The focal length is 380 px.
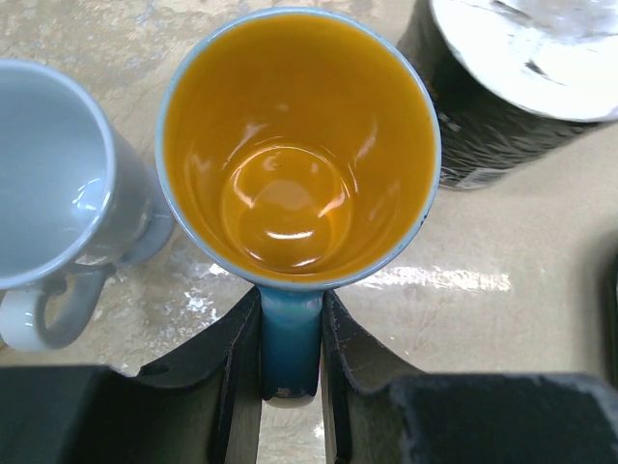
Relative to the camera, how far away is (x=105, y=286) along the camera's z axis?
225 millimetres

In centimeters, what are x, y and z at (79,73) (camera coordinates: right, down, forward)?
(-15.3, -10.4, 24.1)

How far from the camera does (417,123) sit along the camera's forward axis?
115 mm

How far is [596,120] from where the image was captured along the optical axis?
0.132 meters

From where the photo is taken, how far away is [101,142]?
167 millimetres

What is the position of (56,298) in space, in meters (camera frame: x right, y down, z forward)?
(-0.118, 0.029, 0.169)

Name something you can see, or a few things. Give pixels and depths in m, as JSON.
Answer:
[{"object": "dark can", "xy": [483, 145], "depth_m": 0.167}, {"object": "table", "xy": [541, 241], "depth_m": 0.232}, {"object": "deeper blue handle", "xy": [291, 348], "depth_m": 0.117}, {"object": "pale mug", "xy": [48, 174], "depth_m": 0.182}]

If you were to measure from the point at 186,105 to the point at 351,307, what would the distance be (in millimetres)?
152

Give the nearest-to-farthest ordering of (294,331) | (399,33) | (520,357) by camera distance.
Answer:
(294,331) < (520,357) < (399,33)

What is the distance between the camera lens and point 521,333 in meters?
0.225

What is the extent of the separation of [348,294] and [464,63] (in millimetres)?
138

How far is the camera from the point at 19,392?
0.032 metres

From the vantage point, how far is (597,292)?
229 mm

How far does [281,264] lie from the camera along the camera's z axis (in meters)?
0.146

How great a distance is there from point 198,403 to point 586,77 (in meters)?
0.158

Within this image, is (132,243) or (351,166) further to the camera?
(132,243)

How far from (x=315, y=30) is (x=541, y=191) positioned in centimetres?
19.1

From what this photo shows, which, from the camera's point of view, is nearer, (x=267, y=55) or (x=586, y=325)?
(x=267, y=55)
